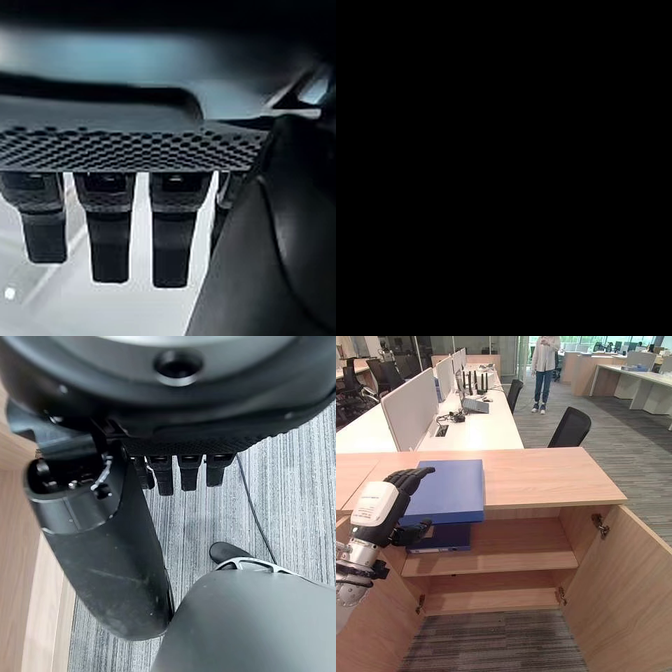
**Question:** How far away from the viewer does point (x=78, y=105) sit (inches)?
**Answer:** About 2.7 in.

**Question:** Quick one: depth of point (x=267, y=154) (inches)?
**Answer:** About 2.8 in.

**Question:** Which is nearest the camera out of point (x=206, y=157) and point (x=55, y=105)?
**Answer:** Point (x=55, y=105).

